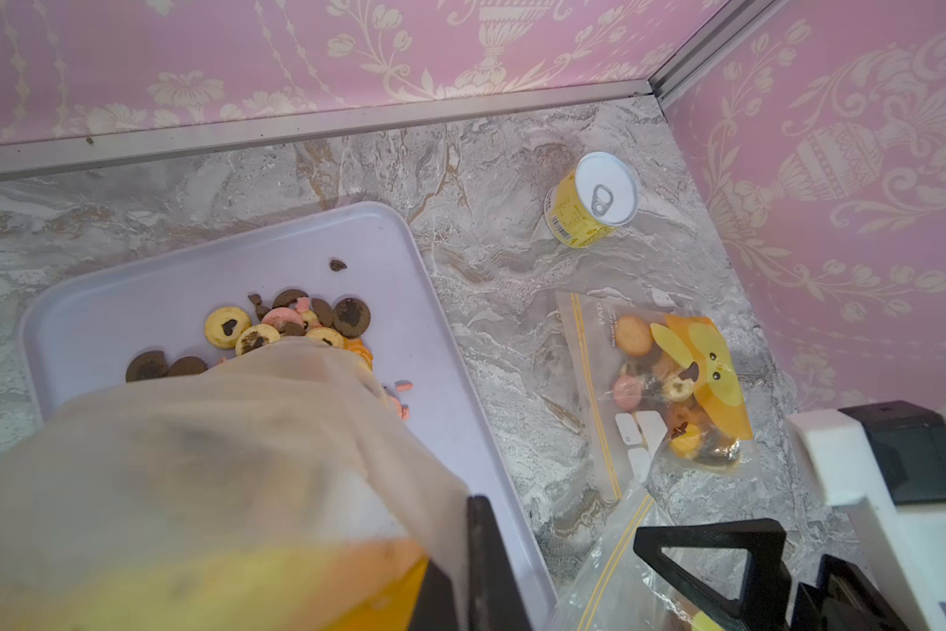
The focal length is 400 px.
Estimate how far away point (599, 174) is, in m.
0.403
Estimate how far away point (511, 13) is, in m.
0.376
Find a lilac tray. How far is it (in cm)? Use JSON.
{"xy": [119, 311], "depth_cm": 28.3}
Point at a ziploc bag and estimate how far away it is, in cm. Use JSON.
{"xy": [659, 388], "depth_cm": 40.2}
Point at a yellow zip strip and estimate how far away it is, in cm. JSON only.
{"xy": [575, 298], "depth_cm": 41.8}
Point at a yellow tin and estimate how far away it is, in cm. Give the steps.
Location: (591, 203)
Opposite edges: (565, 176), (617, 227)
Apparent size = sqrt((617 - 565)**2 + (227 - 176)**2) = 73 px
True size ~ 6.9 cm
Distance from the camera = focal length * true size / apparent size = 400 * 6.9 / 73 = 37.8 cm
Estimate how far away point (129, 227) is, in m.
0.302
